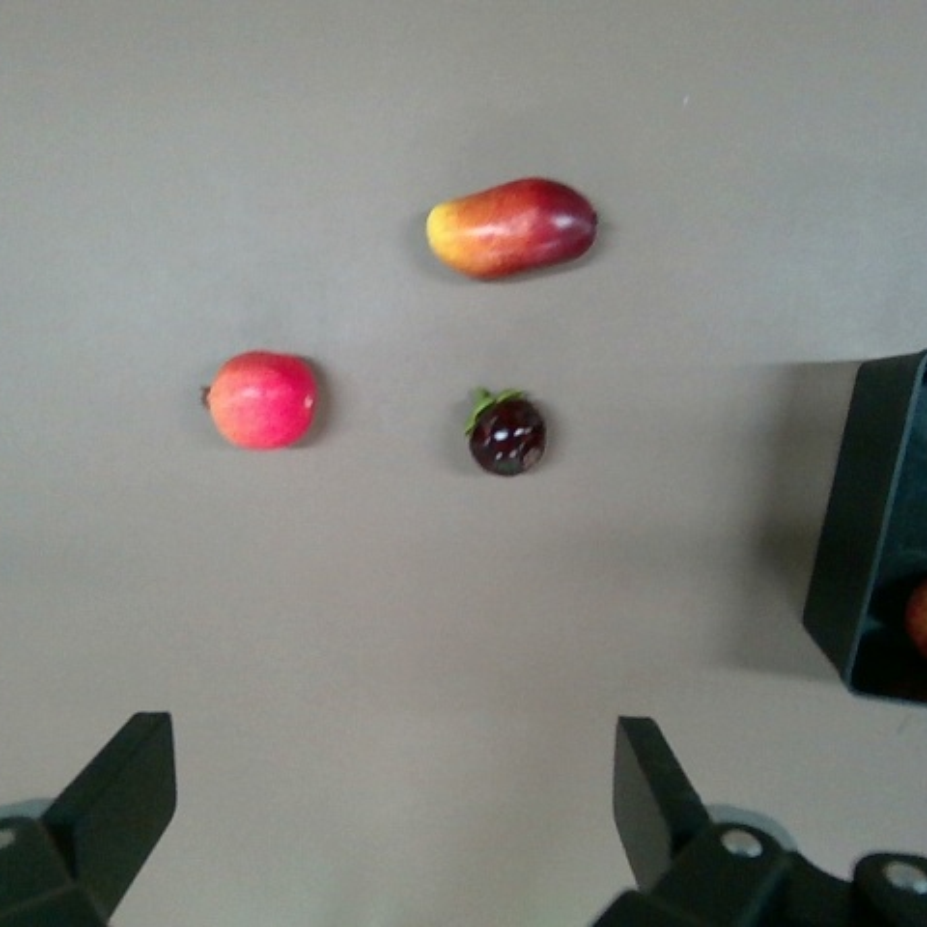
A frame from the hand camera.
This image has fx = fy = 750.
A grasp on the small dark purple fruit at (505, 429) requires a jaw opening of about 0.059 m.
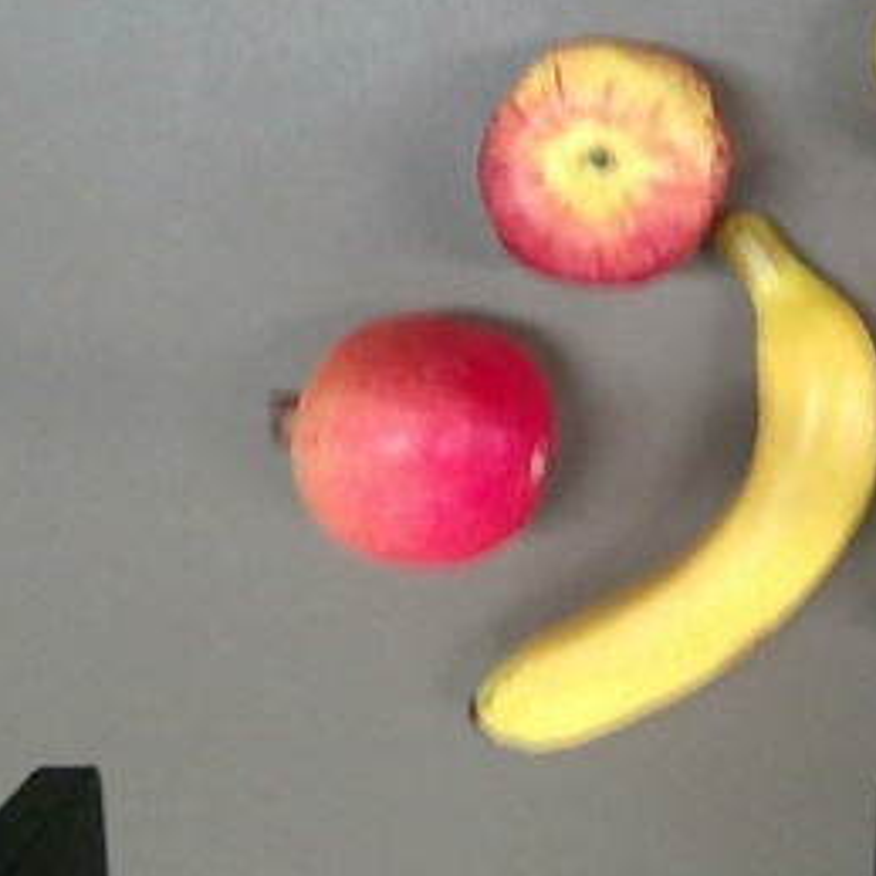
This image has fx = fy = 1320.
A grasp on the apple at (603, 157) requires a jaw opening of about 0.067 m.
